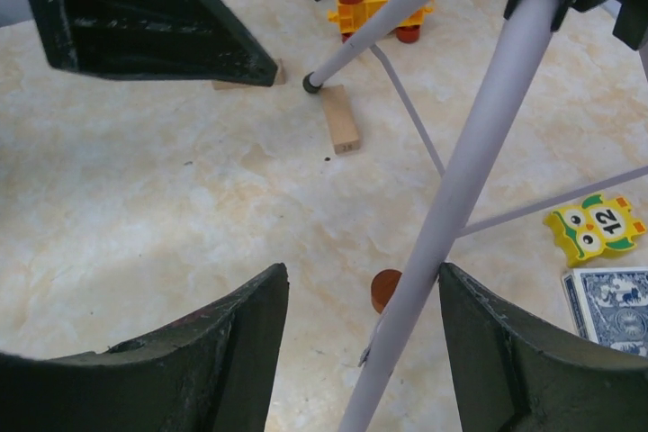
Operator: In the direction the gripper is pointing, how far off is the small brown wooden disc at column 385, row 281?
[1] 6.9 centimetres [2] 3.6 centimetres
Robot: [1]
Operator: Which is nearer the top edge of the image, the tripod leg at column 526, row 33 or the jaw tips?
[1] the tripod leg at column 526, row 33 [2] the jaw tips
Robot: [1]
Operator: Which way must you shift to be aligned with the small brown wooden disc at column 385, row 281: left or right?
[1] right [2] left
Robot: [1]
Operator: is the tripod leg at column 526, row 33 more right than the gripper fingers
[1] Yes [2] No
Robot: [1]
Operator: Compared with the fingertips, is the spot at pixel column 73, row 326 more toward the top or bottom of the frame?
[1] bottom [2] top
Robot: [1]
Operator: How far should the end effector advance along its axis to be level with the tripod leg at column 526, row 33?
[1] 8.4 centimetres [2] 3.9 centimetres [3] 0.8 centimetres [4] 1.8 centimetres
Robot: [2]
